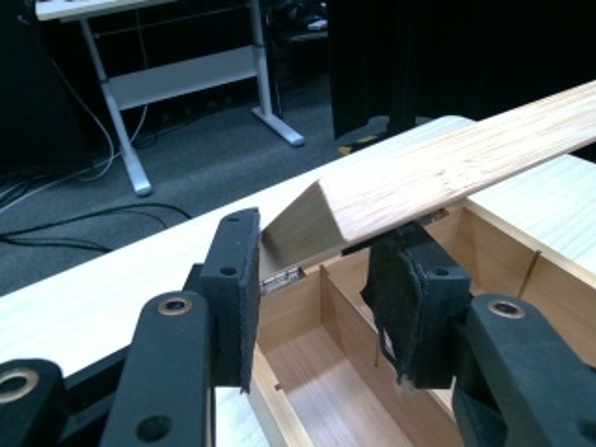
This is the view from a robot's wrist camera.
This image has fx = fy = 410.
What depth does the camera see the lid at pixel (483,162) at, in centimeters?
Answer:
About 9 centimeters from the camera.
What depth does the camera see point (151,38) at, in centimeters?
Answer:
Its depth is about 193 centimeters.
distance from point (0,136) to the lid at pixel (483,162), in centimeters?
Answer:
Somewhere around 219 centimeters.
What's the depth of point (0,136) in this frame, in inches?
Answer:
That's 69 inches.
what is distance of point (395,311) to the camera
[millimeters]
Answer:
88 millimeters or so.
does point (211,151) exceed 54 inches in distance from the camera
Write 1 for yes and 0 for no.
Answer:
1
